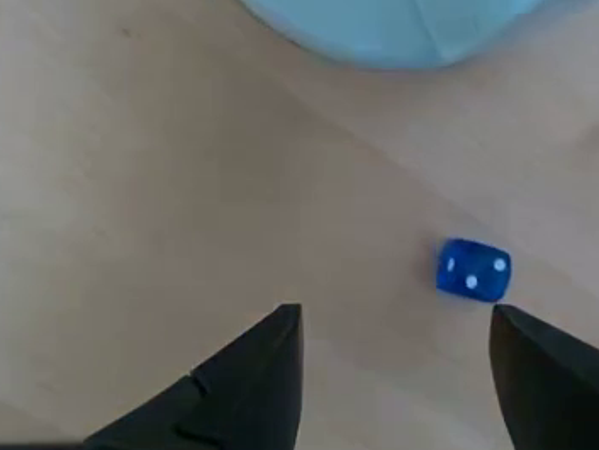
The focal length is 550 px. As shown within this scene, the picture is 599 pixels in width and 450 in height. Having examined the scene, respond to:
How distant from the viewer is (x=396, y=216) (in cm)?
13.8

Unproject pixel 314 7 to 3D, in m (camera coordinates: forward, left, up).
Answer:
(0.131, -0.004, 0.051)

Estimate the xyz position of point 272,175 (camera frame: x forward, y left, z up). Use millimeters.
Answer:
(134, 6, 12)

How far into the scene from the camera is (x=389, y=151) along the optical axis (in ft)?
0.45

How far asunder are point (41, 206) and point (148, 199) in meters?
0.02

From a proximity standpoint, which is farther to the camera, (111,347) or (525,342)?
(111,347)

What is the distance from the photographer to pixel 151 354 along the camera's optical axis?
0.13 m

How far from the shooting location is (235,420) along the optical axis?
64 mm

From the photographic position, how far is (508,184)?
14.3 cm

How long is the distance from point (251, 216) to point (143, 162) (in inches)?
1.08

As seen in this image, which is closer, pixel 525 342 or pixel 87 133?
pixel 525 342

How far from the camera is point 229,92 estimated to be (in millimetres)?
133

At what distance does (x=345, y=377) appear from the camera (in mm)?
136

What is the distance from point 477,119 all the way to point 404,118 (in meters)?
0.02

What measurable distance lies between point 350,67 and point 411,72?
16 mm

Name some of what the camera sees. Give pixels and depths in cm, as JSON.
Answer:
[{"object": "tiny blue die", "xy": [472, 269], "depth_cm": 13.1}]

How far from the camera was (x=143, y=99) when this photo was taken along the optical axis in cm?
13.1
